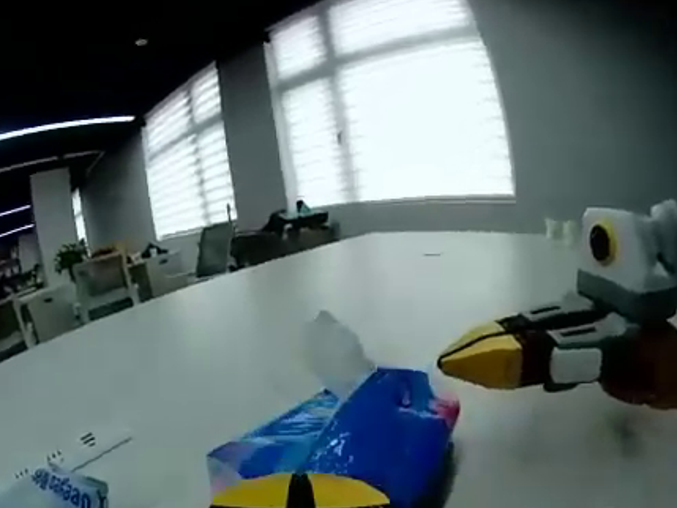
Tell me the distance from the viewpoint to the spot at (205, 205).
I'd estimate 342.4cm.
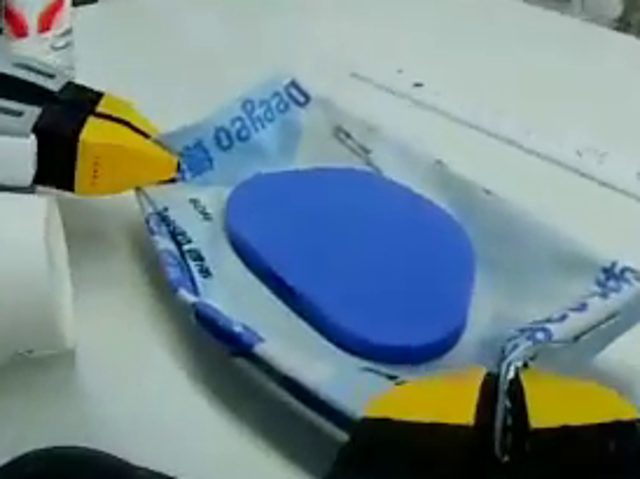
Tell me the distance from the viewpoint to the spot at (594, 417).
I'd estimate 7.9cm.
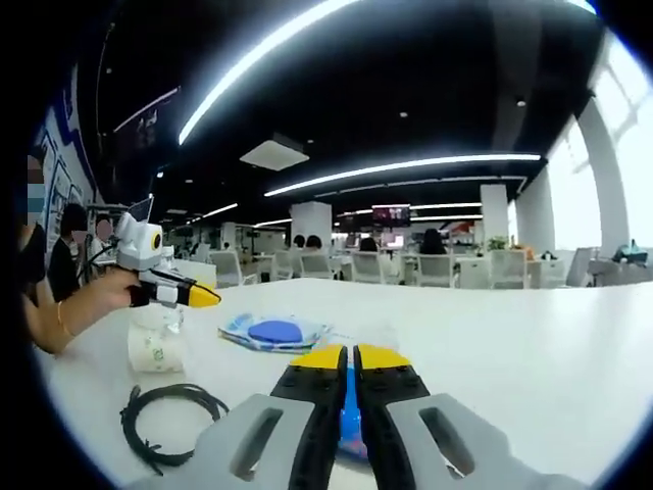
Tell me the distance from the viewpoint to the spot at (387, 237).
I'd estimate 356.8cm.
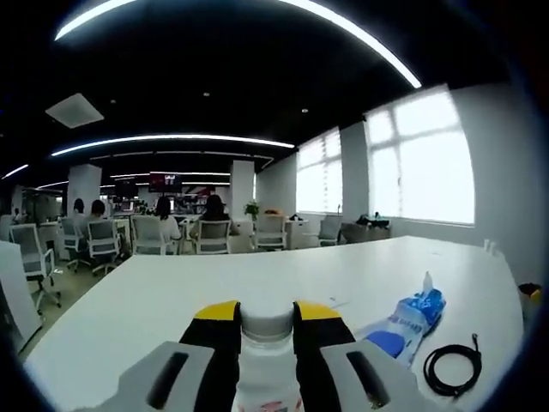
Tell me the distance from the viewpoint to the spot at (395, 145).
I'd estimate 206.2cm.
